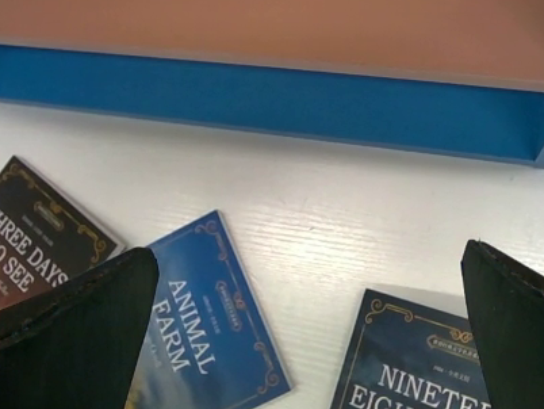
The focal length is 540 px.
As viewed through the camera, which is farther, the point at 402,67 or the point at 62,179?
the point at 62,179

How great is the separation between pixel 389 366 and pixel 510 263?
0.794 feet

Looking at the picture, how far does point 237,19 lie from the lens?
0.962 feet

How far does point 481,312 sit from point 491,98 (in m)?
0.289

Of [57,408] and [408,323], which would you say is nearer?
[57,408]

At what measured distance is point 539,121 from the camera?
14.16 inches

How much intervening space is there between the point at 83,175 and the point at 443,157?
0.298m

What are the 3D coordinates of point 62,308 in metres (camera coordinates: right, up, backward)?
(-0.038, -0.019, -0.103)

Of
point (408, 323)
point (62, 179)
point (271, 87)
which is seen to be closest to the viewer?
point (408, 323)

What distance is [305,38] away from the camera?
279mm

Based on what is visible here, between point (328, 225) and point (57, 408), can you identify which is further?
point (328, 225)

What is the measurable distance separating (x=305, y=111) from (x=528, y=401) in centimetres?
33.7

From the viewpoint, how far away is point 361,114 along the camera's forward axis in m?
0.401

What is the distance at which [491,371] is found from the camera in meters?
0.121

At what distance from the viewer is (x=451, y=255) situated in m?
0.368

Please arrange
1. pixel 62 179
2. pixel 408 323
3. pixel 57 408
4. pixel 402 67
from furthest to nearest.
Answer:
pixel 62 179
pixel 408 323
pixel 402 67
pixel 57 408

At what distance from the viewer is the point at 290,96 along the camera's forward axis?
0.422 m

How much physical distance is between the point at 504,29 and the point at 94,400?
0.779 feet

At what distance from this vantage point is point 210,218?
1.377ft

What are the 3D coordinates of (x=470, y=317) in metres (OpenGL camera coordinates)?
(0.053, -0.030, -0.139)

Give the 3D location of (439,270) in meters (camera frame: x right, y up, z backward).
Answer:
(0.118, -0.046, -0.368)

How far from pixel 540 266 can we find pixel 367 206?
0.127 metres

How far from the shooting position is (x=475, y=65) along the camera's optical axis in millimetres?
250
